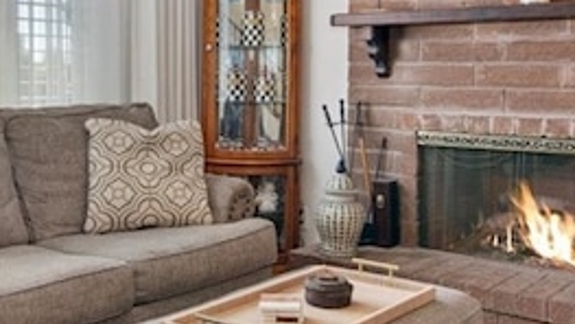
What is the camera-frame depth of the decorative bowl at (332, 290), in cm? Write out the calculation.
Opposite edges: (303, 290), (354, 290)
True span parallel to the image plane ≈ 13.1 cm
Span in the image = 354 − 303 = 51 px
Focal length ≈ 820 px
Depth = focal length × true span ÷ span in the image = 820 × 13.1 ÷ 51 = 210.6 cm
